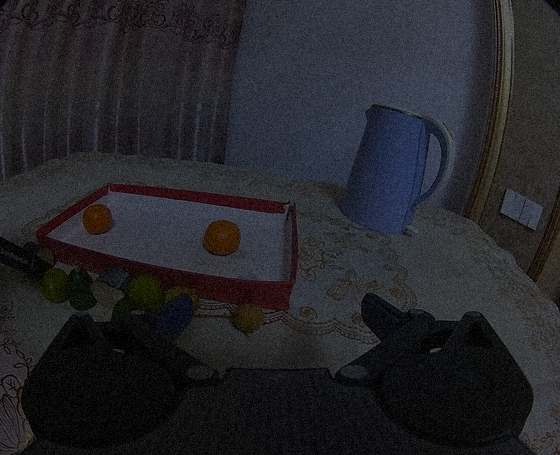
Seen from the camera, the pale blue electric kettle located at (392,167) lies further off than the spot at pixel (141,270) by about 200 mm.
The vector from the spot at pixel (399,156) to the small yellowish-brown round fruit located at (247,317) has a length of 366 mm.
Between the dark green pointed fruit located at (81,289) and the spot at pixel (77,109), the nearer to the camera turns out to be the dark green pointed fruit located at (81,289).
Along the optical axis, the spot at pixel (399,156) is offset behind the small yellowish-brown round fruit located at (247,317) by 201 mm.
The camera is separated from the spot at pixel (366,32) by 812 mm.
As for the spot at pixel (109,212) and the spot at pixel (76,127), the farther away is the spot at pixel (76,127).
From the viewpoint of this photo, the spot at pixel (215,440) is 35 mm away.
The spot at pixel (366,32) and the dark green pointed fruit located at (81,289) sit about 1221 mm from each other.
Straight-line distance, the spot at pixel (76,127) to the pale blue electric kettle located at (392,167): 1087 mm.
